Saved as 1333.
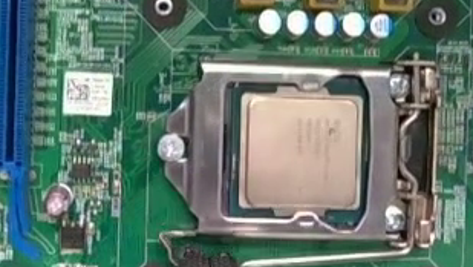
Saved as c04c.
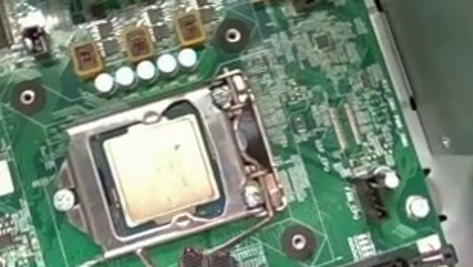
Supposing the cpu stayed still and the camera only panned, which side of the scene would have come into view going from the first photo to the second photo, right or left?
right
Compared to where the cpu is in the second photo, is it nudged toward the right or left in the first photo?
right
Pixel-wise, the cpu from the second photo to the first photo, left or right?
right
